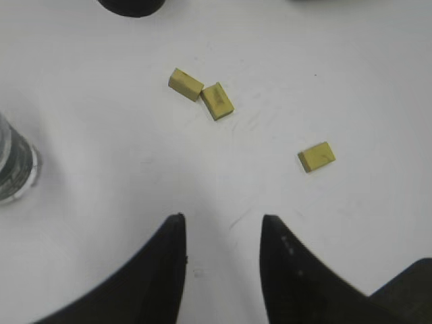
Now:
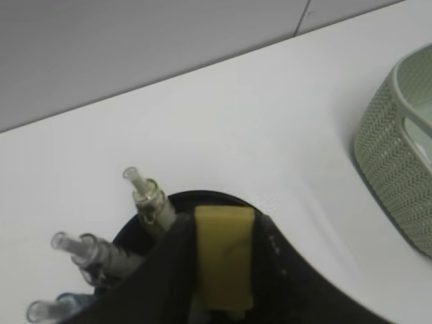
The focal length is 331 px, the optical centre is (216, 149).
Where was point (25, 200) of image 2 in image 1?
out of view
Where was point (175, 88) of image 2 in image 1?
out of view
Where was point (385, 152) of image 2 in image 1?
out of view
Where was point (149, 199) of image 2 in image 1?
out of view
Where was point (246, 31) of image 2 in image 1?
out of view
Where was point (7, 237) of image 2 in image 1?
out of view
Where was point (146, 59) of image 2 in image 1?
out of view
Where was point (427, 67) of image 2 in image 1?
out of view
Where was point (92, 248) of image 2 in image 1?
out of view
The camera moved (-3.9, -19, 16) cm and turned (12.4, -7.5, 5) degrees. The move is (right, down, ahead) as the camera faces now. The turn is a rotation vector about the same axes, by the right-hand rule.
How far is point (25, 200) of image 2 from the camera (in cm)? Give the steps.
Same point in image 1: out of view, so can't triangulate
Depth ≈ 23.8 cm
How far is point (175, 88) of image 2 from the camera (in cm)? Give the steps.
Same point in image 1: out of view, so can't triangulate
Depth ≈ 29.7 cm
